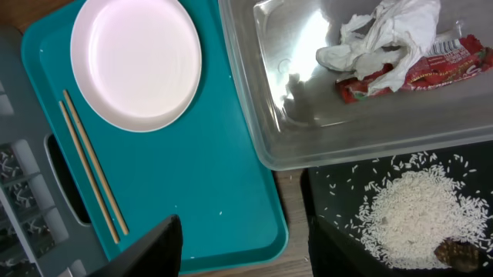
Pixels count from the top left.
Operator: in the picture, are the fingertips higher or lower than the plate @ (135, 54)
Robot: lower
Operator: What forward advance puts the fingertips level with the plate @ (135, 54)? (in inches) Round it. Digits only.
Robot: 11
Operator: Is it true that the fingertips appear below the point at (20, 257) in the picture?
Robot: no
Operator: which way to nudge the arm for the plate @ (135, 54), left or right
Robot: left
